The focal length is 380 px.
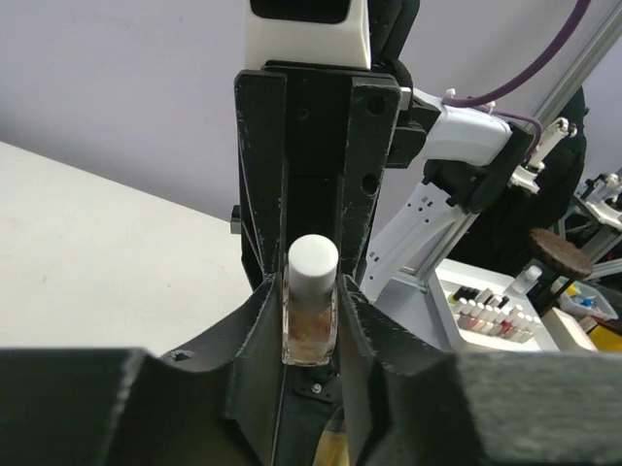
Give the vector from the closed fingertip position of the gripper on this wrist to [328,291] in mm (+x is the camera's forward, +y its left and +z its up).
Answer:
(-21, -7, -1)

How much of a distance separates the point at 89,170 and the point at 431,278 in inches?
31.33

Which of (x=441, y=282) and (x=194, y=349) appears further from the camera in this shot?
(x=441, y=282)

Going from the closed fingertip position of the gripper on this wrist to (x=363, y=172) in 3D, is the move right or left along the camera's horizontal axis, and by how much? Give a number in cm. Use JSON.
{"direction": "right", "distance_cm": 2.4}

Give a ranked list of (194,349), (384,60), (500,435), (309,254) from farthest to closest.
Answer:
(384,60) > (309,254) > (194,349) > (500,435)

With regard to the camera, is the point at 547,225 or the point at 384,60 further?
the point at 547,225

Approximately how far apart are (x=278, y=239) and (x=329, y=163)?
4.8 cm

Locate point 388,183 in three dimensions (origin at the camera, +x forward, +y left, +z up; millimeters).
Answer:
(813, -159, 120)

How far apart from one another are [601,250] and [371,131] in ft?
7.265

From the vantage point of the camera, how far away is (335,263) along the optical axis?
122 millimetres

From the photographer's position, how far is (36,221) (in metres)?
0.624

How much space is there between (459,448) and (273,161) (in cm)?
14.7

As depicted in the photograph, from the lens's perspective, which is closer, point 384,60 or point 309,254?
point 309,254

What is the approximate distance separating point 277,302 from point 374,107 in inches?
3.79

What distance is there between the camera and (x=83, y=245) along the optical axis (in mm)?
623

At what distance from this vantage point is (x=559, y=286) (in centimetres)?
187.6

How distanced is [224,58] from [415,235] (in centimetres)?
46.3

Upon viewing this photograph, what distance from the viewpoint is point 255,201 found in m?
0.168

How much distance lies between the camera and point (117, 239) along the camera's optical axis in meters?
0.659

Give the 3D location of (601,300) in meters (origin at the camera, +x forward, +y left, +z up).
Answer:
(2.043, -1.559, -0.333)

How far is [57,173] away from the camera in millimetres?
727

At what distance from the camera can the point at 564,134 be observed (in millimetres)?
1511

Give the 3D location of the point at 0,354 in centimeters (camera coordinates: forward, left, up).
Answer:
(3.4, 2.9, -1.1)

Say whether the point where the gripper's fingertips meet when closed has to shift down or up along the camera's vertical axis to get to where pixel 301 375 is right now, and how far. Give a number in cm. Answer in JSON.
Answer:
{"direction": "down", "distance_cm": 19.1}

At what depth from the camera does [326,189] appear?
0.636 feet

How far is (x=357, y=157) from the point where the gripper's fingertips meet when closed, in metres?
0.060

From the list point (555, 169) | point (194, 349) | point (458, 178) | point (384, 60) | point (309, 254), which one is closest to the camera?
point (194, 349)
